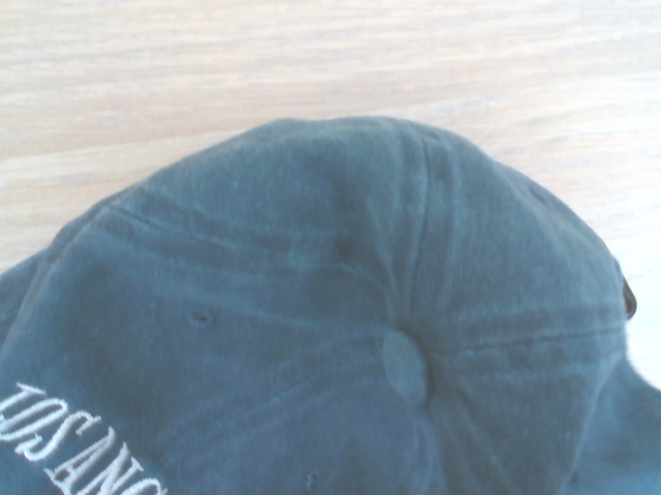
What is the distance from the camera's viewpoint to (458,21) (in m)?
0.20

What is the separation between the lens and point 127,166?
19.9cm

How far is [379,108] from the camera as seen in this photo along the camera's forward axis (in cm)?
20.3

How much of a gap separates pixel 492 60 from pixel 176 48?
102mm

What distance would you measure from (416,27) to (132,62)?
9.1cm

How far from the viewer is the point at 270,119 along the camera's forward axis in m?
0.20

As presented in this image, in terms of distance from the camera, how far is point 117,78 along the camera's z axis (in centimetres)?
19.9

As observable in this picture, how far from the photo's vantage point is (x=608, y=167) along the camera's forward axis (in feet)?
0.68

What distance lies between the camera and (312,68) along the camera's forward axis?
0.20 meters

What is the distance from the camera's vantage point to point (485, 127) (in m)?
0.20

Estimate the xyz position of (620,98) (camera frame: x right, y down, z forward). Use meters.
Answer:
(0.094, -0.047, 0.207)

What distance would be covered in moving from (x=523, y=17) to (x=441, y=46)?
28 millimetres

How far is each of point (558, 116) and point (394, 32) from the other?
60 mm

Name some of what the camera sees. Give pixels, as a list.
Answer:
- crown button [403, 363]
- white embroidered lettering [69, 475]

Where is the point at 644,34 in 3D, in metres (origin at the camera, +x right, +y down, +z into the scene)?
(0.103, -0.068, 0.208)
